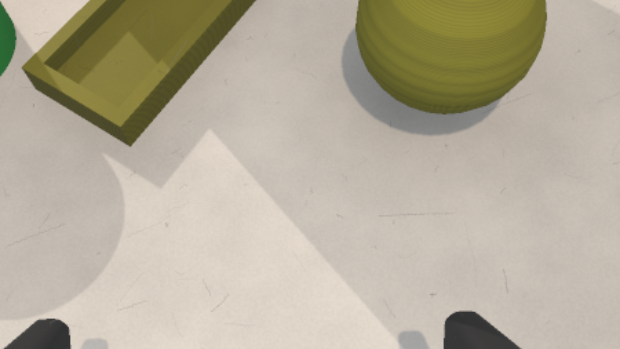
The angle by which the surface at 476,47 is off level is 52°.
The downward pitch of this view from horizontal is 64°.
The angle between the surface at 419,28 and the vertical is 40°.
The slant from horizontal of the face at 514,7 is 38°.
